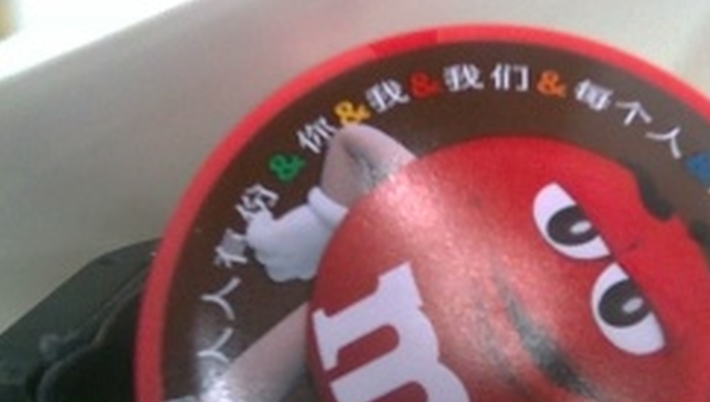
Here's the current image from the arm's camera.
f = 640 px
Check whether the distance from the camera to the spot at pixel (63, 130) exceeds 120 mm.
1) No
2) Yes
1

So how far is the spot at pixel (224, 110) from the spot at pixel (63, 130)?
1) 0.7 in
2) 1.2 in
1

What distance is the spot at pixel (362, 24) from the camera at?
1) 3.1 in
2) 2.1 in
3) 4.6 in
1

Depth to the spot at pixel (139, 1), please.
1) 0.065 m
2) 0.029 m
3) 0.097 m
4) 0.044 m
1

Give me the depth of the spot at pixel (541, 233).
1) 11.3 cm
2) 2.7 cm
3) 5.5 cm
3

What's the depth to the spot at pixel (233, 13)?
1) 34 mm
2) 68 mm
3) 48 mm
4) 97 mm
2

